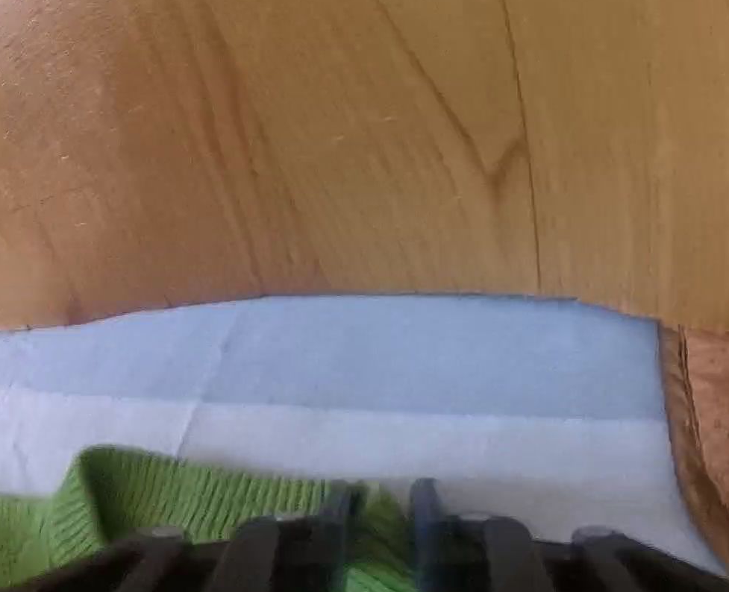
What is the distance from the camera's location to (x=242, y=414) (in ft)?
0.61

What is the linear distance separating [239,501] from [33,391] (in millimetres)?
148

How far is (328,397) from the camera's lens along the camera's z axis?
178 mm

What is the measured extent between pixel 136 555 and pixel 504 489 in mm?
101

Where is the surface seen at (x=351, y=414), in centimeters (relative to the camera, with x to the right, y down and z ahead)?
(-0.4, 3.7, 17.2)

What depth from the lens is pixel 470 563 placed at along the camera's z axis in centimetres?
8.2

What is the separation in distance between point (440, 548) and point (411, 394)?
82mm

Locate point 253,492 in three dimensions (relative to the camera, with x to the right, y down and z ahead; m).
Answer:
(-0.033, 0.056, 0.150)

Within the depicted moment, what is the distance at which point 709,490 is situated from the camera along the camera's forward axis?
117 mm

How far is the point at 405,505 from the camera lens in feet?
0.48

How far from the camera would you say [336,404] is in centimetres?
17.5

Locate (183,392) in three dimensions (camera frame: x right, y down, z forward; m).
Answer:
(-0.069, 0.035, 0.199)

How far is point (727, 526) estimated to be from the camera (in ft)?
0.36

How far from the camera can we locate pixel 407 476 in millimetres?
153

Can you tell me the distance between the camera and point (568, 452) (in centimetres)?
14.2
